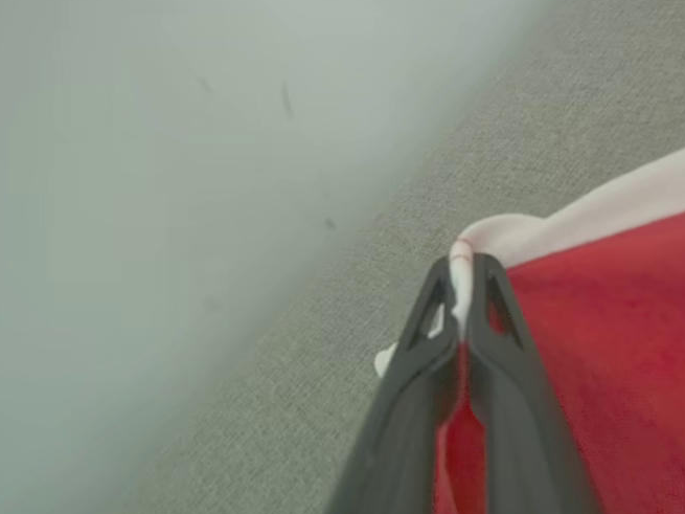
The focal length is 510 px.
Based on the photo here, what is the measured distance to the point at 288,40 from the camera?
338mm

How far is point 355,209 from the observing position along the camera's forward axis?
413 mm

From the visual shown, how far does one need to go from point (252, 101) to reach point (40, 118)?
11.1 centimetres

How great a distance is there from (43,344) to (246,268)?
12.1cm

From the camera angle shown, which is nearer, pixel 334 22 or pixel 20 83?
pixel 20 83

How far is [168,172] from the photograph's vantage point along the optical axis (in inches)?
12.81

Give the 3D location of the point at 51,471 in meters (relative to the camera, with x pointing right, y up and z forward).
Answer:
(-0.174, -0.131, 0.347)

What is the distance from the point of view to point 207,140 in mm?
331

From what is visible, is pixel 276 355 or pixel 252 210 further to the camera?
pixel 252 210

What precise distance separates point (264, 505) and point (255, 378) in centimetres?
5.3

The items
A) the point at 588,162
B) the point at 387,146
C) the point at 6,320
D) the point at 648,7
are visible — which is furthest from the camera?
the point at 387,146

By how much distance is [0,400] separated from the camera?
0.316 m

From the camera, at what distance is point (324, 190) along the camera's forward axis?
39.3 cm

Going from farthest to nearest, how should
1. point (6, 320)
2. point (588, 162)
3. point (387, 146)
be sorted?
point (387, 146) → point (6, 320) → point (588, 162)

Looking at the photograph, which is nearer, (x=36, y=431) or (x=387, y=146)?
(x=36, y=431)

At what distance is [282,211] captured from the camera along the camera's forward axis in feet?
1.244

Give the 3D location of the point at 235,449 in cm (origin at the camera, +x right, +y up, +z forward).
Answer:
(-3.8, -7.1, 20.0)

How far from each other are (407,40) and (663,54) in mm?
210

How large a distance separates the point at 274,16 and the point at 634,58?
21.3 centimetres

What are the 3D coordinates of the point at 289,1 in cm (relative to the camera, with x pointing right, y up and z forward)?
(-3.2, 15.8, 32.8)

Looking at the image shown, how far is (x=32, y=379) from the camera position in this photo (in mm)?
323

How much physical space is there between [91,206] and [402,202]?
0.574ft

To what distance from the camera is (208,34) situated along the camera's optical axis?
1.016 feet
